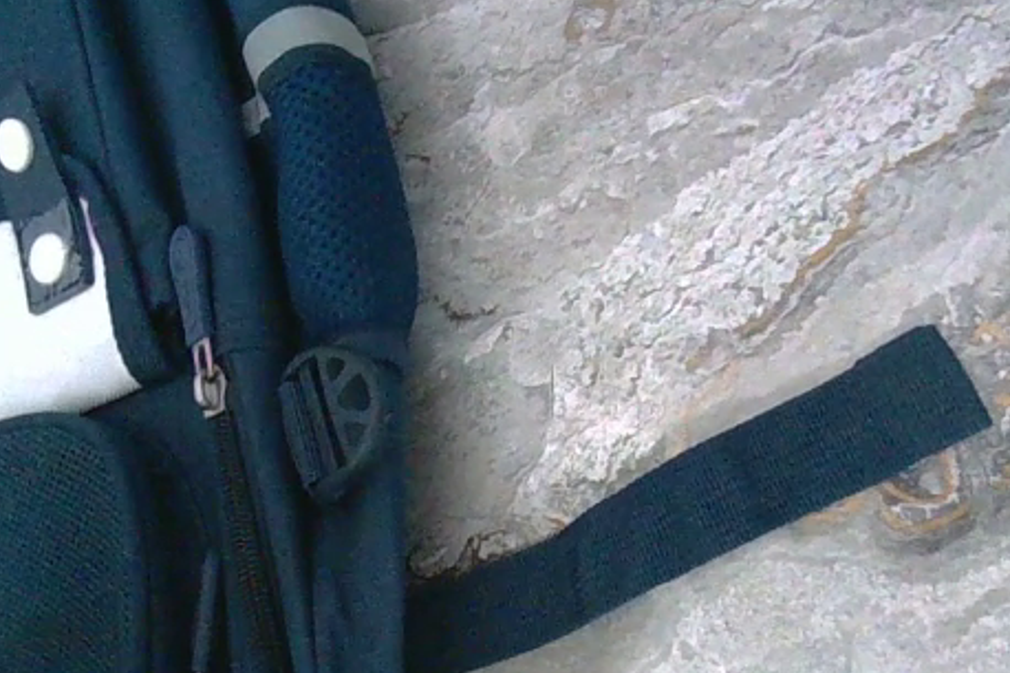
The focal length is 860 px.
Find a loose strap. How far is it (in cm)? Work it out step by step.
Position in the image: (706, 508)
Endpoints: (657, 469), (705, 564)
Span in pixels = √((705 - 657)² + (564 - 469)²) = 106 px
True span ≈ 2.4 cm
Distance from the camera = focal length · true span / span in pixels = 860 · 2.4 / 106 = 19.5 cm
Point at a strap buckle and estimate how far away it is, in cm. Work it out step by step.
Position in the image: (338, 407)
Endpoints: (330, 347), (341, 495)
Span in pixels = √((341 - 330)² + (495 - 347)²) = 148 px
True span ≈ 3.2 cm
Distance from the camera = focal length · true span / span in pixels = 860 · 3.2 / 148 = 18.6 cm
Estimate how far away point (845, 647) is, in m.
0.18
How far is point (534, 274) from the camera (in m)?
0.22
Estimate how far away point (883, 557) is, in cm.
18.3
